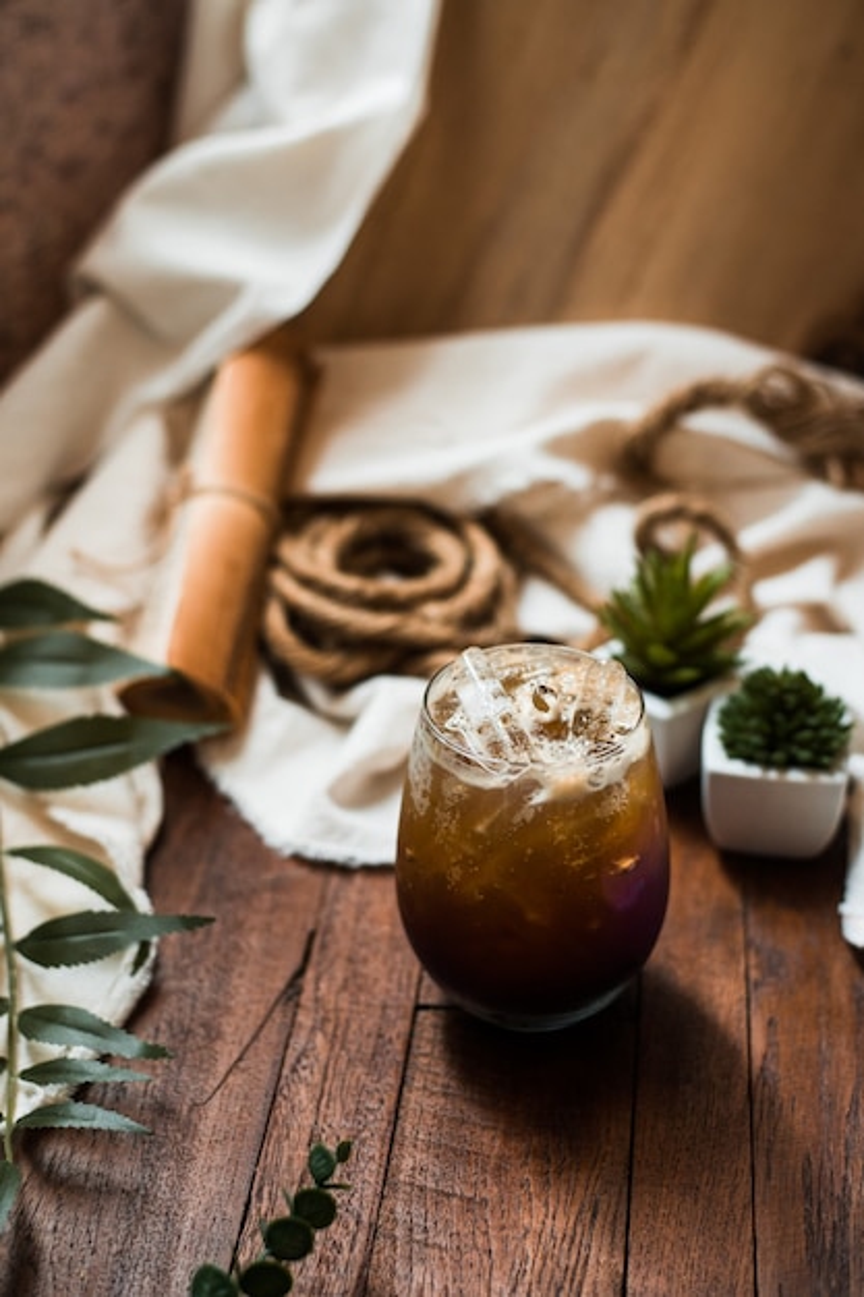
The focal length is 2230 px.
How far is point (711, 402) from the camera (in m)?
0.924
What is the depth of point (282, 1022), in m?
0.737
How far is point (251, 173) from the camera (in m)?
0.967
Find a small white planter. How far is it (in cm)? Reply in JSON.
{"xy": [767, 802], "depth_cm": 77.1}
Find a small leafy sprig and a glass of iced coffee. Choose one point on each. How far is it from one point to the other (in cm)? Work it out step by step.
Small leafy sprig: pixel (282, 1233), depth ~ 62.5 cm
Glass of iced coffee: pixel (533, 836), depth ~ 66.3 cm
Difference in the image plane ~ 13.0 cm
Depth difference = 66.3 - 62.5 = 3.8 cm
Total distance = sqrt(difference in the image plane**2 + depth difference**2) = sqrt(13.0**2 + 3.8**2) = 13.5 cm
